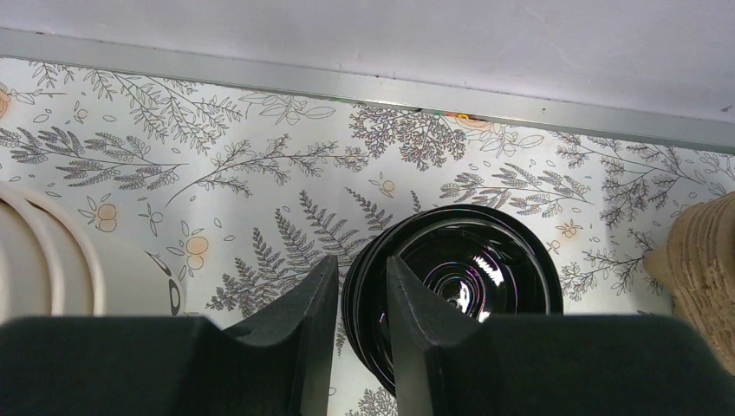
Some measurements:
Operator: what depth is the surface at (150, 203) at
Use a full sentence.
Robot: The distance between the lens and the surface at (150, 203) is 22.8 centimetres.
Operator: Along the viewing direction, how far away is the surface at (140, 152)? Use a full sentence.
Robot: The depth at the surface at (140, 152) is 23.4 centimetres.
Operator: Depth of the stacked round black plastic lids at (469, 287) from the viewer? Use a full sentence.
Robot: The distance between the lens and the stacked round black plastic lids at (469, 287) is 16.5 centimetres.
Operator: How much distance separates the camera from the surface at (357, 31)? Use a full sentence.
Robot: The distance between the lens and the surface at (357, 31) is 23.3 centimetres.
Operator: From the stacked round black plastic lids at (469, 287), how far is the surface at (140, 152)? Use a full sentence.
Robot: The distance from the stacked round black plastic lids at (469, 287) to the surface at (140, 152) is 21.3 centimetres.
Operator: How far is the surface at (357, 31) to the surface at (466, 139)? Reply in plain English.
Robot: Straight-line distance, the surface at (357, 31) to the surface at (466, 139): 10.2 centimetres.
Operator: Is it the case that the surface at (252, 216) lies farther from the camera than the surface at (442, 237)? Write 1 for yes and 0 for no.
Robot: 1
